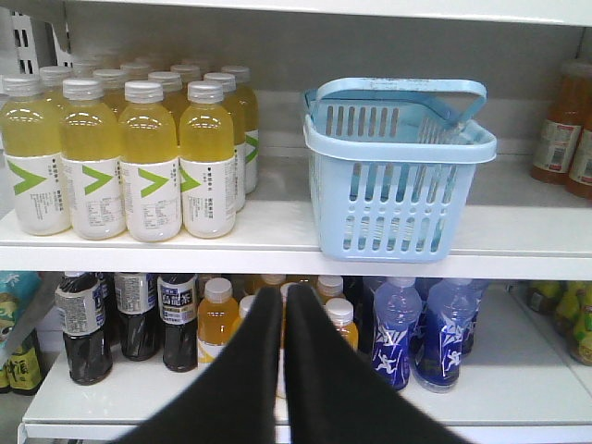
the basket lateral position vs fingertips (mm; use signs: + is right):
+113
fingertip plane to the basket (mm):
325
